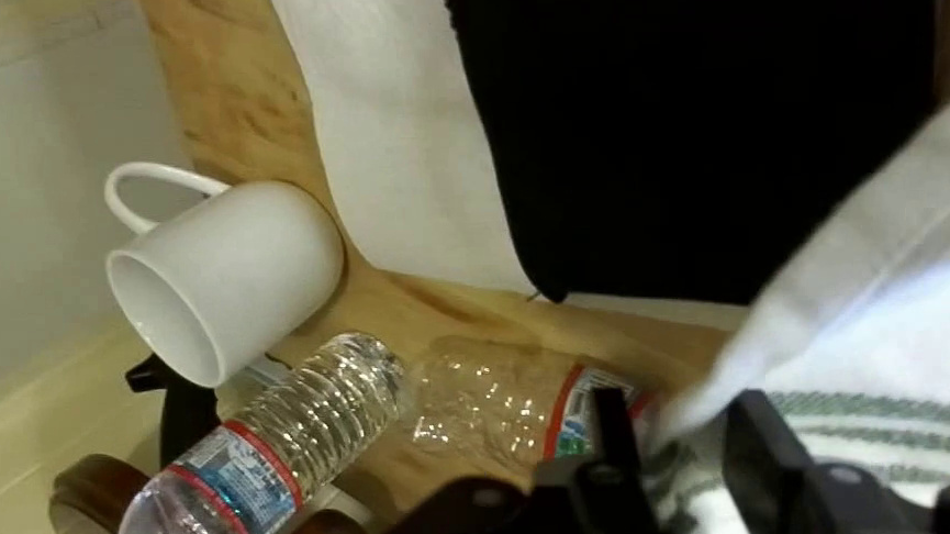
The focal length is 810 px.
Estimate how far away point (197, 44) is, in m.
0.411
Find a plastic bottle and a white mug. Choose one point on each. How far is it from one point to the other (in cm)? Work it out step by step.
Plastic bottle: pixel (224, 496), depth ≈ 39.8 cm
White mug: pixel (224, 273), depth ≈ 39.5 cm
Difference in the image plane ≈ 11.0 cm
Depth difference = 39.8 - 39.5 = 0.3 cm
Straight-line distance = √(difference in the image plane² + depth difference²) = √(11.0² + 0.3²) = 11.0 cm
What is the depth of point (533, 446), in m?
0.364
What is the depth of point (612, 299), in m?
0.343
